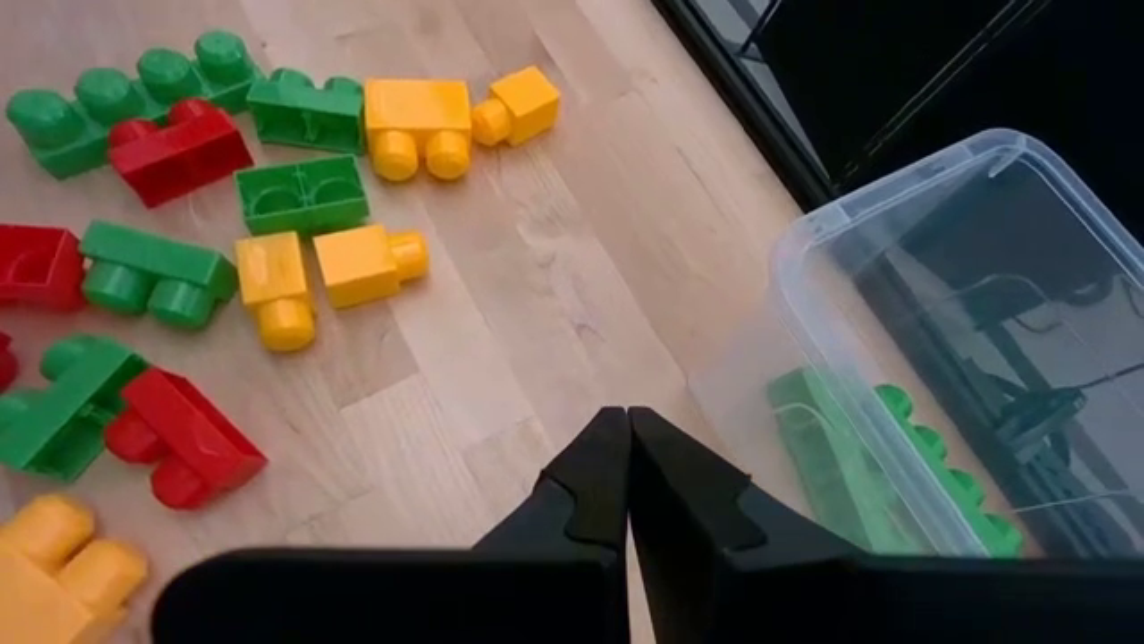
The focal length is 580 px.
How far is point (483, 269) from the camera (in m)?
0.36
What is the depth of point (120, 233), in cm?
28.8
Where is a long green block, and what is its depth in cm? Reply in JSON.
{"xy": [58, 417], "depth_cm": 25.2}
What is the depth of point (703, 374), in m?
0.34
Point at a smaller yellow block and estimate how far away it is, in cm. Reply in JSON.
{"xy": [370, 258], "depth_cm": 31.2}
